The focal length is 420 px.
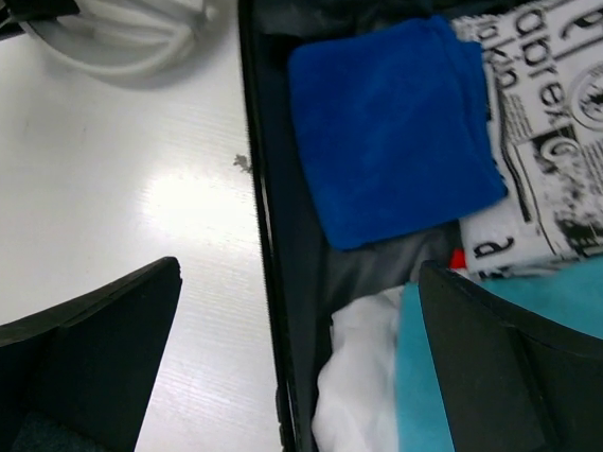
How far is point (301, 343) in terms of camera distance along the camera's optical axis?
0.946 ft

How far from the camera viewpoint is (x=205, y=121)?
15.94 inches

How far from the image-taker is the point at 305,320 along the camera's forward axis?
11.68 inches

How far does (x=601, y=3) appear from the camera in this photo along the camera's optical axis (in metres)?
0.285

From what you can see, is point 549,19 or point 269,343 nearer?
point 549,19

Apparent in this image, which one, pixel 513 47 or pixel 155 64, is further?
pixel 155 64

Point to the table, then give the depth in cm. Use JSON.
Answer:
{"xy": [182, 191], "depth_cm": 40.4}

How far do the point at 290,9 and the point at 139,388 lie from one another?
0.942ft

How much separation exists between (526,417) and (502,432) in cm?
1.1

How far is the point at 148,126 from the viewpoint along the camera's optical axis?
0.412 metres

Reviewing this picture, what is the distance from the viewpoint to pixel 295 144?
0.323 meters

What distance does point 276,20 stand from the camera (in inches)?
11.96

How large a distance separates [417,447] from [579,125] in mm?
252

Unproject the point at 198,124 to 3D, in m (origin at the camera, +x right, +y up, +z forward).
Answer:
(-0.100, 0.099, 0.406)

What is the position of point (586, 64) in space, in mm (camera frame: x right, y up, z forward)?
(206, 117, 288)

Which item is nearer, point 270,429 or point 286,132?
point 286,132

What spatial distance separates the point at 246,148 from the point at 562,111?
0.871ft

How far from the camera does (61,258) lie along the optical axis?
41.7cm
